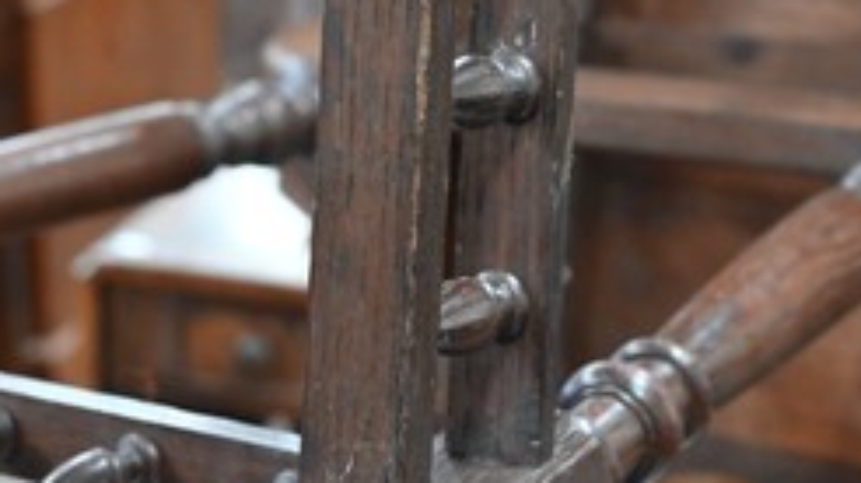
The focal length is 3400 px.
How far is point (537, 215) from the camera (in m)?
2.248
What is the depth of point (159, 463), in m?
2.294
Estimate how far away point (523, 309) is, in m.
2.243
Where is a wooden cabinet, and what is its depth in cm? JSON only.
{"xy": [208, 299], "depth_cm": 449.2}
